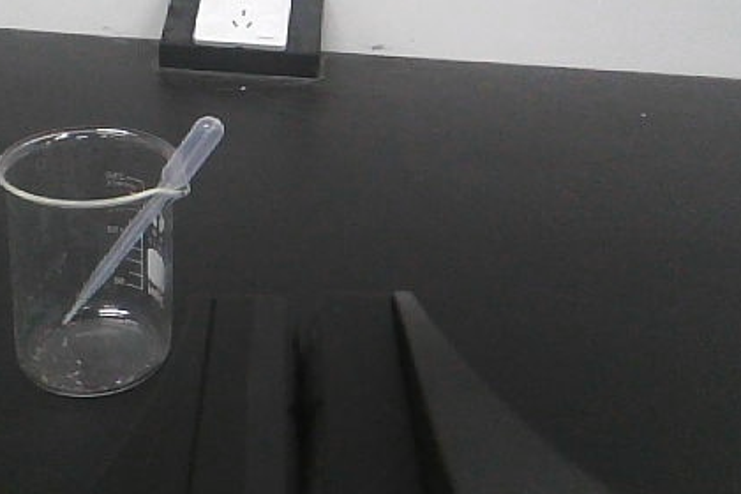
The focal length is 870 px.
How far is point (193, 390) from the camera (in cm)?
9.6
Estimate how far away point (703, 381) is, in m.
0.413
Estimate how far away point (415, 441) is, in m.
0.089
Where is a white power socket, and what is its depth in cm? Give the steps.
Pixel: (244, 9)
Opposite edges: (198, 8), (288, 15)
Apparent size = sqrt((288 - 198)^2 + (15 - 8)^2) = 90 px
Real size ≈ 8.4 cm
Distance from the camera = focal length * real size / apparent size = 870 * 8.4 / 90 = 81.2 cm
